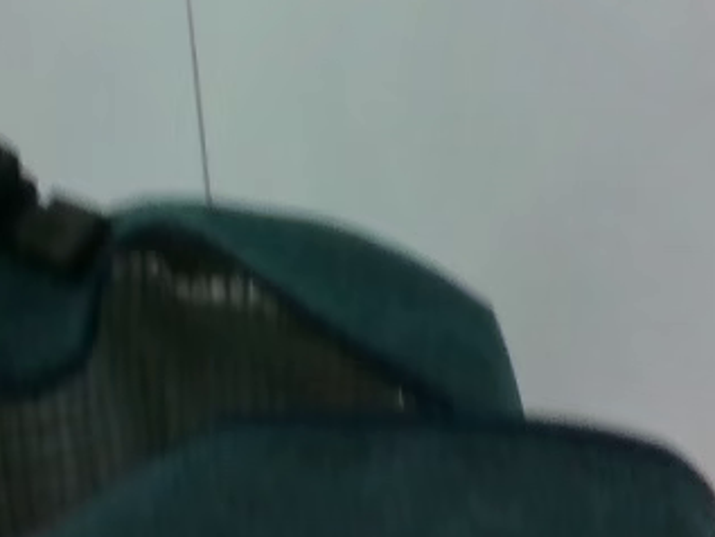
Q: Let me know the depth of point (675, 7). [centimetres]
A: Point (675, 7) appears at a camera distance of 45.7 centimetres.
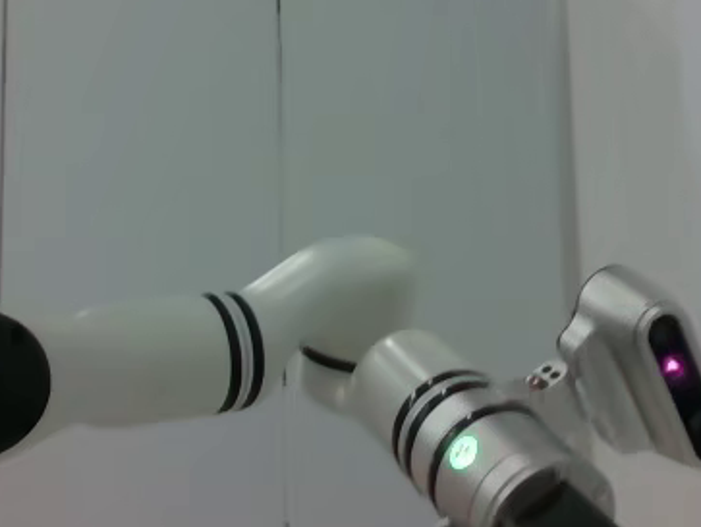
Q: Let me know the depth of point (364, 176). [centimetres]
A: Point (364, 176) appears at a camera distance of 151.4 centimetres.
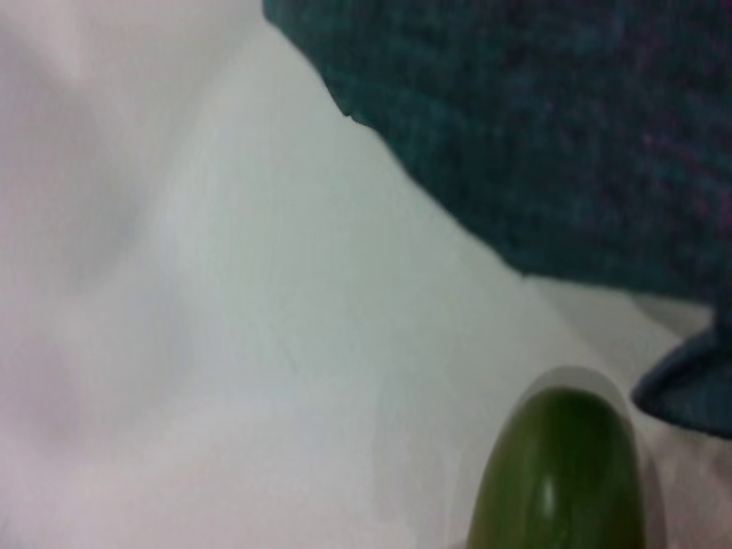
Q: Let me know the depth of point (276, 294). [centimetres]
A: Point (276, 294) appears at a camera distance of 21.3 centimetres.
